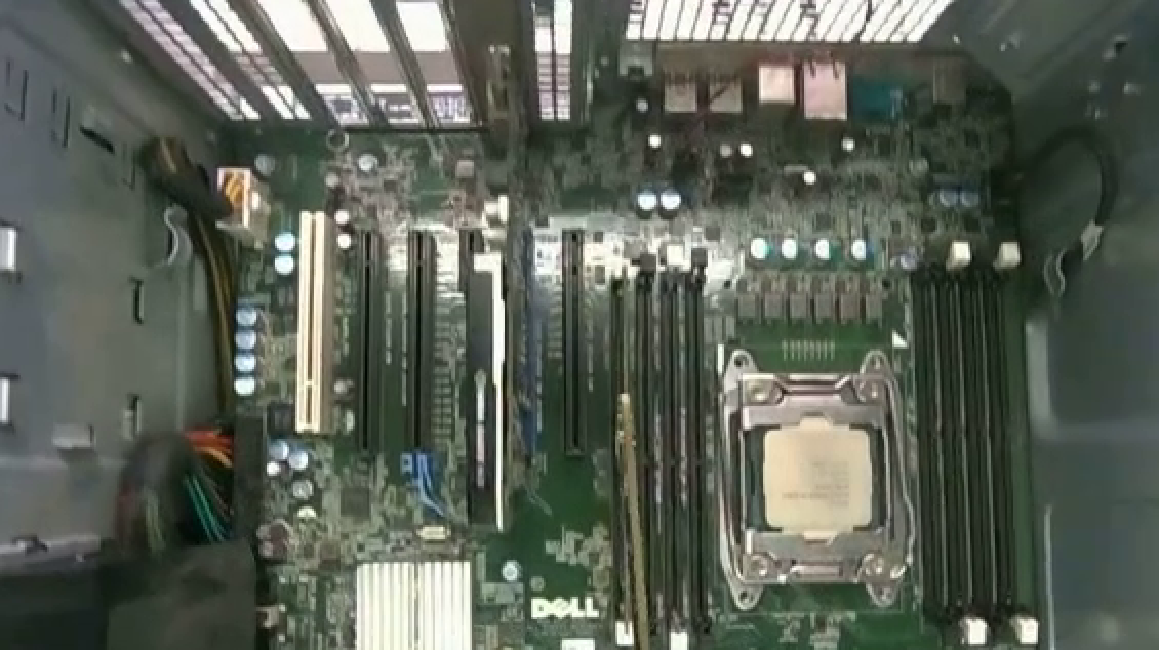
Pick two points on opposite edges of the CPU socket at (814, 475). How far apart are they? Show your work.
Physical size ≈ 8.3 cm
Endpoints: (812, 374), (817, 583)
Apparent size = sqrt((817 - 812)^2 + (583 - 374)^2) = 209 px
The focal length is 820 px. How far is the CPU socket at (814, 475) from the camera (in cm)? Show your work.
Distance = focal length * physical size / apparent size = 820 * 8.3 / 209 = 32.6 cm
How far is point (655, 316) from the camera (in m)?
0.327
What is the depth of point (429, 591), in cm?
31.2
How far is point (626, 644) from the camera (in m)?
0.319
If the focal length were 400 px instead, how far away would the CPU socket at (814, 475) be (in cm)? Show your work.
Distance = focal length * physical size / apparent size = 400 * 8.3 / 209 = 15.9 cm
